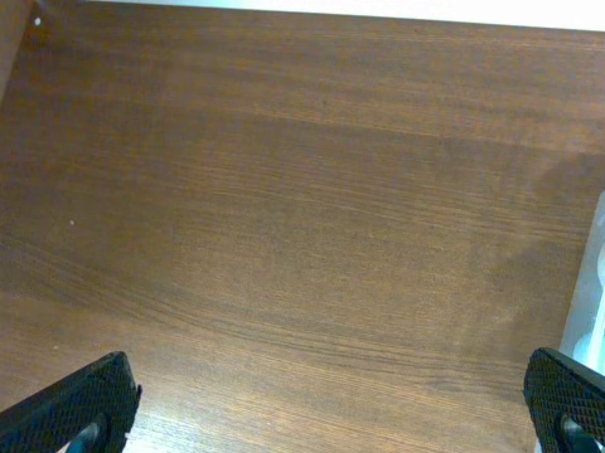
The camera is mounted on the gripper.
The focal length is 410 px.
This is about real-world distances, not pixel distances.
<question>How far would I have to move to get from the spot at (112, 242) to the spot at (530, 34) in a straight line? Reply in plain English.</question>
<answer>Straight-line distance, the spot at (112, 242) to the spot at (530, 34): 57.1 centimetres.</answer>
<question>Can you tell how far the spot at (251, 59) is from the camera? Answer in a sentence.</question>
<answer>The z-distance from the camera to the spot at (251, 59) is 54.3 centimetres.</answer>
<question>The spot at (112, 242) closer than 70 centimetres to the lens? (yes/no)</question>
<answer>Yes.</answer>
